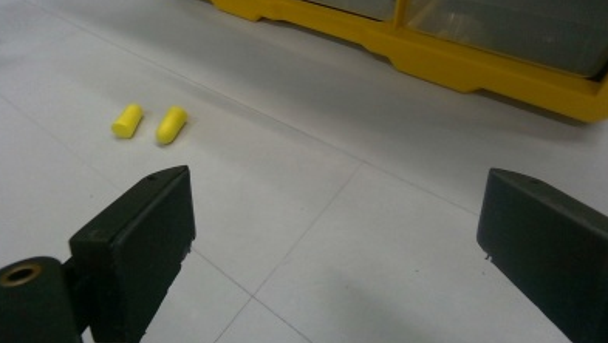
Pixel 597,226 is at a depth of 6.4 cm.
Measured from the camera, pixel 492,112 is 21.1 cm away.
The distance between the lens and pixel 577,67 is 18.3 cm.
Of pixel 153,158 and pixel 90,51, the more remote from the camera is pixel 90,51.
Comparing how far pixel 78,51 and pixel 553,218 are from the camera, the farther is pixel 78,51.
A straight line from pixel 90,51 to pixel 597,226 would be 34.9 cm long.
